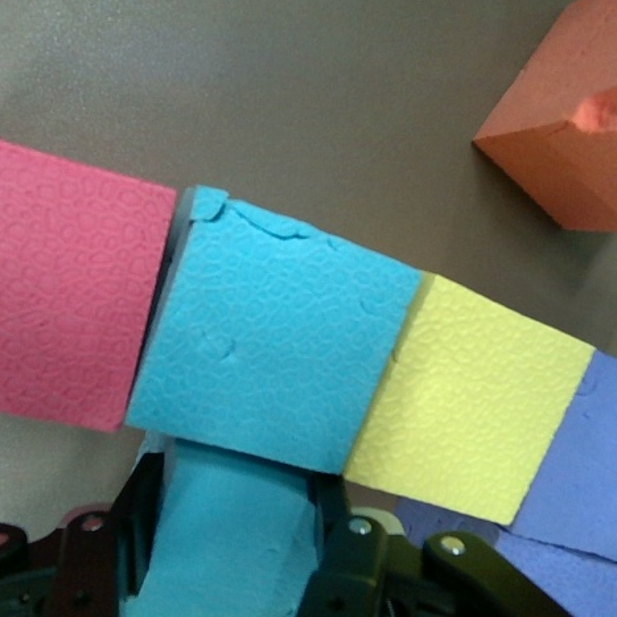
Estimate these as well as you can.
To move the cyan block at (233, 551) onto the spot of the orange block at (588, 128) by the shortest path, which way does it go in the image, left or right? right
Someone meant to say 'the left one' of the yellow block at (480, 382) and the cyan block at (233, 551), as the camera sees them, but said 'the right one' by mistake. Which did they intend, the yellow block at (480, 382) or the cyan block at (233, 551)? the cyan block
If each object's y is its pixel distance from the top edge of the image, which is farther from zero, the yellow block at (480, 382) or the orange block at (588, 128)? the yellow block
To tow the blue block at (274, 332) farther from the orange block at (588, 128), which way should the robot drag it, left or right? left
